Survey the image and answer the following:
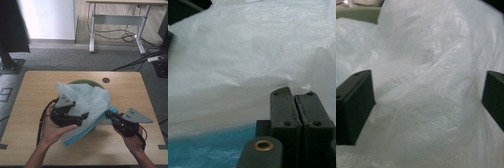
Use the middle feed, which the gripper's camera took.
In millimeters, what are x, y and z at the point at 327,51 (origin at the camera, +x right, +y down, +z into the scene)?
(39, -17, 121)

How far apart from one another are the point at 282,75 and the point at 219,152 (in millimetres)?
57

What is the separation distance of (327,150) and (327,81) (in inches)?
2.39

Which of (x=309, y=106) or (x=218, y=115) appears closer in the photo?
(x=309, y=106)

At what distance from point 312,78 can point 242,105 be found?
39mm

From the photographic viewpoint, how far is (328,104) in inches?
5.05

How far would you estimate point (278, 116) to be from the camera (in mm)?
83

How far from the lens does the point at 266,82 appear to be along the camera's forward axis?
0.389 feet

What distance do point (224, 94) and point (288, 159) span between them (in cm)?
5.6

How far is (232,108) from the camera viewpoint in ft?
0.416

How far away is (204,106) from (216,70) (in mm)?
20

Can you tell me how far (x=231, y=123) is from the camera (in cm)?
13.1

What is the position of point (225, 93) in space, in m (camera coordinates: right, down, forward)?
(-0.013, 0.005, 0.122)

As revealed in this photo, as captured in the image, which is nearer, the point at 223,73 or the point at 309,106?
the point at 309,106

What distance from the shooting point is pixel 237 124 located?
0.131m

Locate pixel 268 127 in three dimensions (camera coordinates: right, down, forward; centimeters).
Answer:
(0.6, 1.6, 8.8)

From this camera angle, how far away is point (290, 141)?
3.01 inches

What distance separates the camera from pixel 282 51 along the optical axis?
12.2cm

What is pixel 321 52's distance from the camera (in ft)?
0.394

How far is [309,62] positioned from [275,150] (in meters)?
0.063
